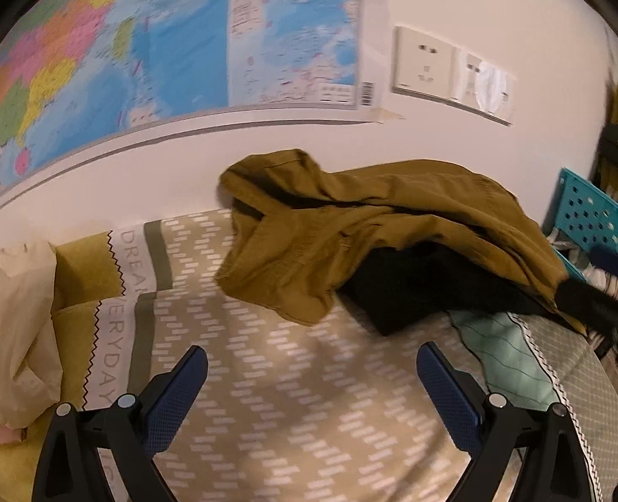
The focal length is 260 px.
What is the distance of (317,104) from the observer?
0.795 ft

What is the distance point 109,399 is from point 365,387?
208 mm

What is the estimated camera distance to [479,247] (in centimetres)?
18.9

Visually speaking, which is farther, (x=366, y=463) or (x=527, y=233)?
(x=527, y=233)

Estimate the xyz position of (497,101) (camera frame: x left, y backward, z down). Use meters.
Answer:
(-0.286, -0.267, -0.237)

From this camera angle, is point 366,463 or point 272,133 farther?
point 272,133

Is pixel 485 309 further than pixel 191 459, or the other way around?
pixel 485 309

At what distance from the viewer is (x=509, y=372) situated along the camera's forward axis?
16.2cm

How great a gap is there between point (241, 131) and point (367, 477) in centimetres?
31.5

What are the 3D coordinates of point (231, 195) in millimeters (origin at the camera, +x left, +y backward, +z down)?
(87, -278, -63)

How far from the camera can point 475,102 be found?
0.890 feet

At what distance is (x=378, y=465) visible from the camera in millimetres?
119

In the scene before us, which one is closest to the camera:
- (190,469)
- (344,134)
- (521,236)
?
(190,469)

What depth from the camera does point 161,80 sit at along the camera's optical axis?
18.2cm

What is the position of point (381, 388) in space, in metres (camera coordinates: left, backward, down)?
(-0.054, -0.166, 0.101)

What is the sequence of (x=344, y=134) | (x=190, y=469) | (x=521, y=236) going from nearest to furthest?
(x=190, y=469) < (x=521, y=236) < (x=344, y=134)

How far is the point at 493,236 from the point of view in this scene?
188 mm

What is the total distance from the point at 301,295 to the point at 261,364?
0.066 metres

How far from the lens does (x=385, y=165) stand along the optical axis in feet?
0.949

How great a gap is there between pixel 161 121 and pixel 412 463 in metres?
0.361

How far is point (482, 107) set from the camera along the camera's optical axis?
27.7 cm

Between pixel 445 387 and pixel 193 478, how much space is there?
6.30 inches

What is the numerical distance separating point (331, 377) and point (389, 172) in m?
0.225
